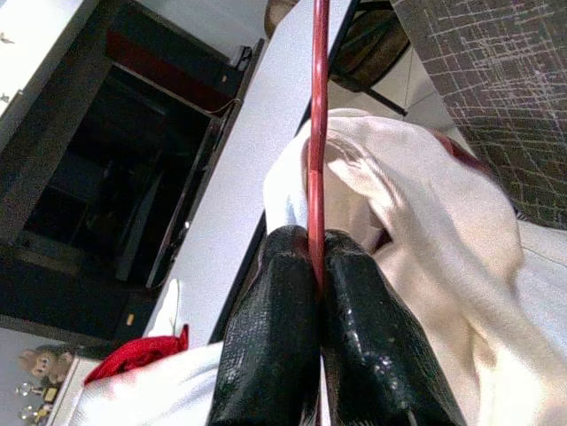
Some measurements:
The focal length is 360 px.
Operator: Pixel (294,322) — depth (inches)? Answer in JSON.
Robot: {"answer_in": 2.4}
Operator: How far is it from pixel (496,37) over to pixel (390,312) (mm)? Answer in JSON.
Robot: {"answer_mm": 316}
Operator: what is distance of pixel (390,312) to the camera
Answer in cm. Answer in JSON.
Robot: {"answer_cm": 6.2}
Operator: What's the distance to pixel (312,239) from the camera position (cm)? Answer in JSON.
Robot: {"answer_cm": 8.2}
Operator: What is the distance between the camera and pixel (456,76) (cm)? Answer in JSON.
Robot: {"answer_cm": 35.3}
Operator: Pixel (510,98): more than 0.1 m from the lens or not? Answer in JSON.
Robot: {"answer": true}
